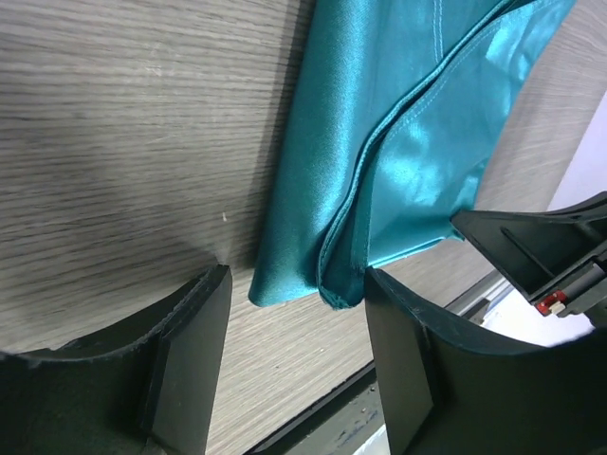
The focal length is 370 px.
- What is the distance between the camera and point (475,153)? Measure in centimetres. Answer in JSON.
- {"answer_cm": 25.2}
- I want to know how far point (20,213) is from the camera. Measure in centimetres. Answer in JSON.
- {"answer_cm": 9.5}
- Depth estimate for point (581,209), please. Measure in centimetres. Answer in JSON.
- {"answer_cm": 27.7}
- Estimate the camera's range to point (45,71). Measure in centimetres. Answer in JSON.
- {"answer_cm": 8.6}
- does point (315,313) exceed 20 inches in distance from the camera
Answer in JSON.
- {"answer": false}
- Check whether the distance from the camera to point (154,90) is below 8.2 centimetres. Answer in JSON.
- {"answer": false}
